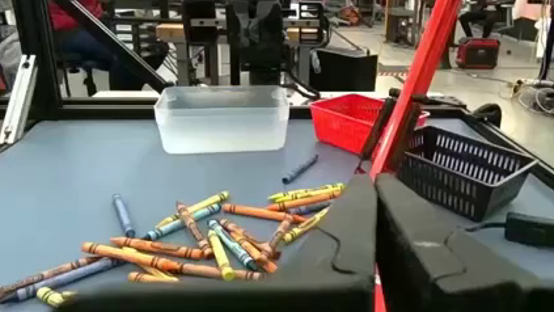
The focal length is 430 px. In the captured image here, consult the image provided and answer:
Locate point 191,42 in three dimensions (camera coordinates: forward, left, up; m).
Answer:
(0.585, 0.113, 0.153)

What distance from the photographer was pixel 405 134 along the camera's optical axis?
324 millimetres

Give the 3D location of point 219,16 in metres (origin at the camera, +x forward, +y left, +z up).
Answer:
(0.590, 0.078, 0.192)

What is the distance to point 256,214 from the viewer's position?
1.474 ft

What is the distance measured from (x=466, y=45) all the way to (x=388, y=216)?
4.96 meters

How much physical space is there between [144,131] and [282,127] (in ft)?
0.74

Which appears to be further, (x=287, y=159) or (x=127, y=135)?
(x=127, y=135)

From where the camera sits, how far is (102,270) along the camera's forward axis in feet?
1.24

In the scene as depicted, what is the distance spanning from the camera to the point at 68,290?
357 mm

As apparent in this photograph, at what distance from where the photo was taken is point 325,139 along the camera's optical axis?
644mm

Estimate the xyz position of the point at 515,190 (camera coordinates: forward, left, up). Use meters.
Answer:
(0.455, -0.270, -0.040)

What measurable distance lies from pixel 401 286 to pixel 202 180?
46.4 cm

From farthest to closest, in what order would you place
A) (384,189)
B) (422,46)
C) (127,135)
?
(127,135), (422,46), (384,189)

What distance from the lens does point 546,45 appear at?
11.476ft

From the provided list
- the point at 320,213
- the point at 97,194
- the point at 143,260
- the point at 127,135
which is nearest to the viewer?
the point at 143,260

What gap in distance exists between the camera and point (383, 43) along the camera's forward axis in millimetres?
4090

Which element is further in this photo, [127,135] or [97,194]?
[127,135]

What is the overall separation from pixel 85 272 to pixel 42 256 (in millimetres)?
52

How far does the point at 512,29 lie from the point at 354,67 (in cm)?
271.2

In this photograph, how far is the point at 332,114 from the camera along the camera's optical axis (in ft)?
2.02

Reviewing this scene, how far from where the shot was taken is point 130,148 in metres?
0.62

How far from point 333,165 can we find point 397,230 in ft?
1.62
